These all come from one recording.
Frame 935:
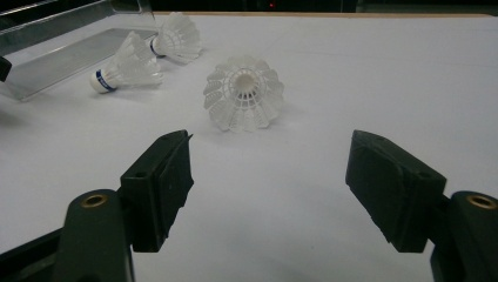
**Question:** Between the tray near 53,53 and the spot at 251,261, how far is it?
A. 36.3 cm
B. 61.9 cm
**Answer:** A. 36.3 cm

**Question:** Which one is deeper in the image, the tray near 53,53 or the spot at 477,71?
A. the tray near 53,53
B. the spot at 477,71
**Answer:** A. the tray near 53,53

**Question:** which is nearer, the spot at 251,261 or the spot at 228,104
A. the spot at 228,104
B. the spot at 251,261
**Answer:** B. the spot at 251,261

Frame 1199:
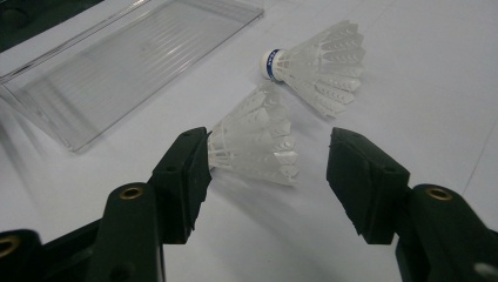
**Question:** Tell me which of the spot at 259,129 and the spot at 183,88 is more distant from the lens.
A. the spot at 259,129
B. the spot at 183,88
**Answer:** B. the spot at 183,88

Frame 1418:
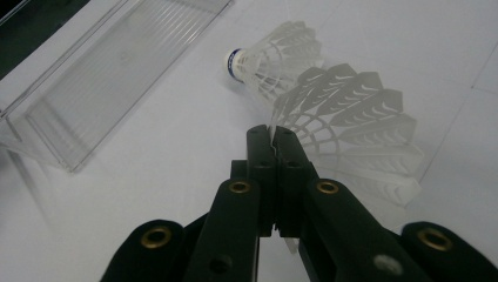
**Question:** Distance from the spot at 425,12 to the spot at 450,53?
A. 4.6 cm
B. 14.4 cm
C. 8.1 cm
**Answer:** A. 4.6 cm

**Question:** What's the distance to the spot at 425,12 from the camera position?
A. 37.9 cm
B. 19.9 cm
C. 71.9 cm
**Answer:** B. 19.9 cm

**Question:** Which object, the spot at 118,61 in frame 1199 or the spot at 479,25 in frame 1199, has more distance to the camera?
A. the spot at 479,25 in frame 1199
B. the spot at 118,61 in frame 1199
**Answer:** B. the spot at 118,61 in frame 1199

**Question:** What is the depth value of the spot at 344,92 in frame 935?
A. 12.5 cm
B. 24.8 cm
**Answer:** B. 24.8 cm

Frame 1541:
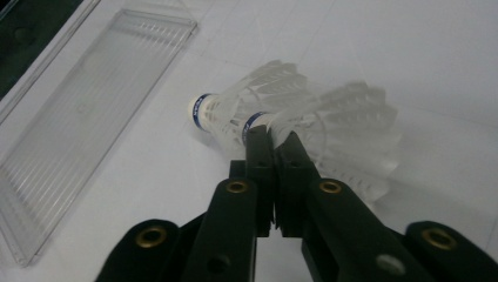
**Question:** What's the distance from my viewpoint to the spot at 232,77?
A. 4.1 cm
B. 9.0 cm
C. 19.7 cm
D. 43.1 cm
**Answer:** C. 19.7 cm

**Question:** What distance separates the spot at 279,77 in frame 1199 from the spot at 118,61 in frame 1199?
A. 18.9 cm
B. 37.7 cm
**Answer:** A. 18.9 cm

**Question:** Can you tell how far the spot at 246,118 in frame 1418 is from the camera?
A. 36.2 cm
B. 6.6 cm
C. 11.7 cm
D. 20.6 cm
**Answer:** D. 20.6 cm

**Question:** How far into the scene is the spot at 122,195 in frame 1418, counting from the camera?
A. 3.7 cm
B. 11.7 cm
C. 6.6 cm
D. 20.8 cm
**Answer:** D. 20.8 cm

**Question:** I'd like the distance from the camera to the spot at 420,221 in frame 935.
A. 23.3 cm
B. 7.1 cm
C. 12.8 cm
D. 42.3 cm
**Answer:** B. 7.1 cm

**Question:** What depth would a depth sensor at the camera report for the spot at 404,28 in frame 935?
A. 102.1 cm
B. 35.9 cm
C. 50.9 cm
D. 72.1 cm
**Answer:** B. 35.9 cm

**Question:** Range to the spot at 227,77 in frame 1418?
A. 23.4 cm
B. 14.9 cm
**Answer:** A. 23.4 cm

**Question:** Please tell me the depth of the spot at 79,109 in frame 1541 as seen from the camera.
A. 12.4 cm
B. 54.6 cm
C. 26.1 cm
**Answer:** C. 26.1 cm

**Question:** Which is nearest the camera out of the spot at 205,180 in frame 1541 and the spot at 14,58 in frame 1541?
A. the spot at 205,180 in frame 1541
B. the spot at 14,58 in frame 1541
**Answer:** A. the spot at 205,180 in frame 1541

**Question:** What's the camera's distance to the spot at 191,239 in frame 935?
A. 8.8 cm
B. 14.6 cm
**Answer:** B. 14.6 cm

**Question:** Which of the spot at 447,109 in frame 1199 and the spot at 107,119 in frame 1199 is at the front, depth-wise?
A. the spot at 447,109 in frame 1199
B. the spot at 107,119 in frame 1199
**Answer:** A. the spot at 447,109 in frame 1199

